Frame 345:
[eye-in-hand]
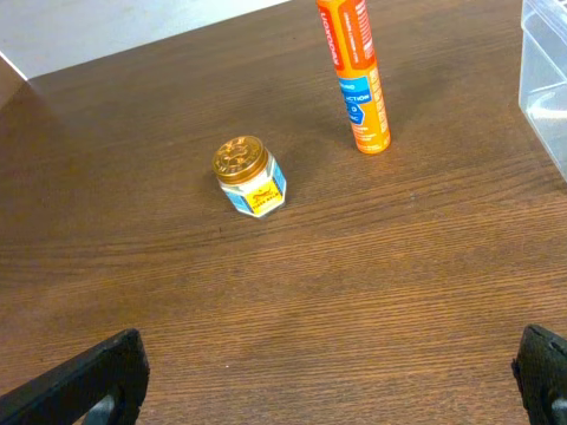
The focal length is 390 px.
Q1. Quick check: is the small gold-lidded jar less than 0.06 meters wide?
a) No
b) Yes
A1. b)

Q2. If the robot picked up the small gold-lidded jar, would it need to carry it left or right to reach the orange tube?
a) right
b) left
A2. a)

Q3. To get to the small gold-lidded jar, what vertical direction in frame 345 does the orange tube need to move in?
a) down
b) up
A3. a)

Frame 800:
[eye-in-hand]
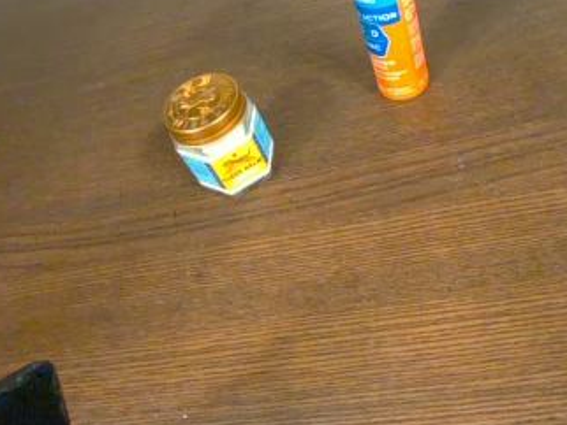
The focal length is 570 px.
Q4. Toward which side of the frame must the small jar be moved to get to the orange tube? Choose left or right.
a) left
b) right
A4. b)

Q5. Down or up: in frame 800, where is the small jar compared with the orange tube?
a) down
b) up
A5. a)

